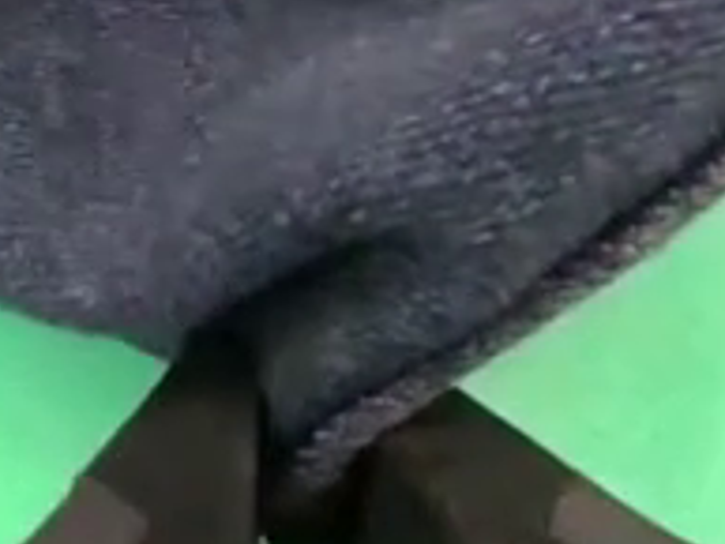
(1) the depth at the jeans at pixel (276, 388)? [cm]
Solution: 9.1 centimetres
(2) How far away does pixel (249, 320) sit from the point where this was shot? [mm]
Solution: 97 millimetres
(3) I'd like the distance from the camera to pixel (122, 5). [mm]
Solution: 106 millimetres
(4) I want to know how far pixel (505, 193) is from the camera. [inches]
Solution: 3.7 inches
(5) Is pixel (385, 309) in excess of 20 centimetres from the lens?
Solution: nope
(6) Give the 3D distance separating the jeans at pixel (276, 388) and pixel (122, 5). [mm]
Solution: 39 millimetres
